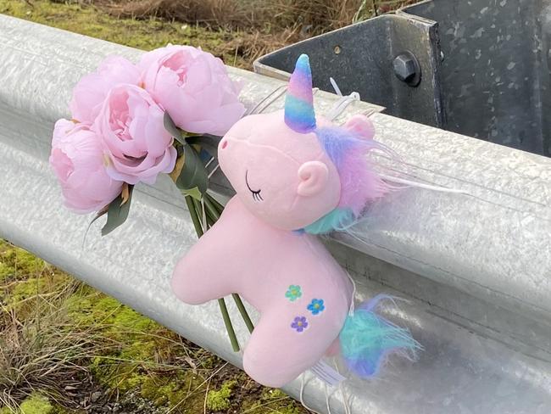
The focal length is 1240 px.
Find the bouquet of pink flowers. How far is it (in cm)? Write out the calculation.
Pixel: (144, 134)
Edge pixels: (83, 213), (210, 55)
Apparent size = √((210 - 83)² + (213 - 55)²) = 203 px
Physical size ≈ 16.3 cm
Depth = focal length × physical size / apparent size = 1240 × 16.3 / 203 = 99.6 cm
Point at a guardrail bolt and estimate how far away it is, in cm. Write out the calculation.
Pixel: (407, 69)
Edge pixels: (400, 53), (415, 86)
Apparent size = √((415 - 400)² + (86 - 53)²) = 36 px
Physical size ≈ 4.0 cm
Depth = focal length × physical size / apparent size = 1240 × 4.0 / 36 = 137.8 cm
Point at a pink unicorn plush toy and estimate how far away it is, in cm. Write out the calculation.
Pixel: (286, 243)
Edge pixels: (299, 58), (299, 373)
Apparent size = 373 - 58 = 315 px
Physical size ≈ 24.7 cm
Depth = focal length × physical size / apparent size = 1240 × 24.7 / 315 = 97.2 cm
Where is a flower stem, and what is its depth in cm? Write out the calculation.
Pixel: (220, 300)
Edge pixels: (188, 197), (237, 351)
Apparent size = √((237 - 188)² + (351 - 197)²) = 162 px
Physical size ≈ 14.0 cm
Depth = focal length × physical size / apparent size = 1240 × 14.0 / 162 = 107.2 cm
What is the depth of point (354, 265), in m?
1.035
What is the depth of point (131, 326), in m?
1.449
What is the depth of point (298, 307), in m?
0.972
